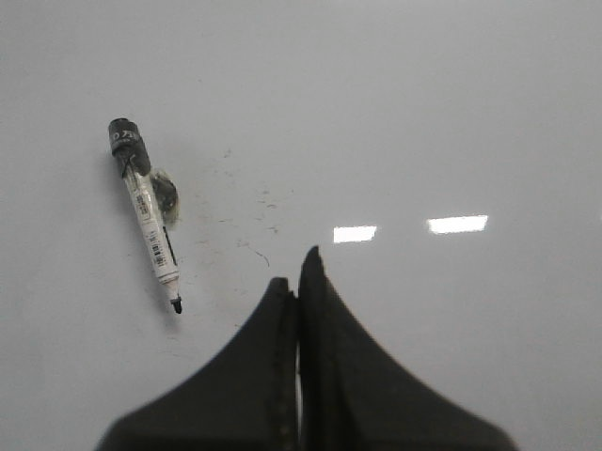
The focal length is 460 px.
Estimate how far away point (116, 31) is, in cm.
35.1
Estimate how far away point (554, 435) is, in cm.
30.8
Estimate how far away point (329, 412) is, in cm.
7.3
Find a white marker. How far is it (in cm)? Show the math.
Position in the image: (128, 149)
Edge pixels: (118, 118), (181, 307)
Size in pixels = sqrt((181 - 118)^2 + (307 - 118)^2) = 199 px
Real size: about 13.5 cm
Depth = focal length * real size / size in pixels = 460 * 13.5 / 199 = 31.2 cm
